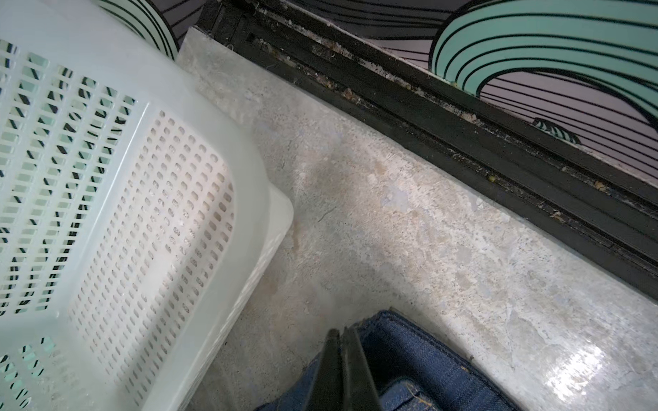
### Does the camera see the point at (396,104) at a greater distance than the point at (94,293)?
no

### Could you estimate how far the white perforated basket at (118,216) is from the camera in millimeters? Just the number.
249

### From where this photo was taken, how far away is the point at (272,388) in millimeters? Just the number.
198

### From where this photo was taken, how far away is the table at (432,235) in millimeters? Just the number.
166

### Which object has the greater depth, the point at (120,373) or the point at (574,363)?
point at (120,373)

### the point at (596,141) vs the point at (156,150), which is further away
point at (156,150)

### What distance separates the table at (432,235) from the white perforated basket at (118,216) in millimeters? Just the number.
297

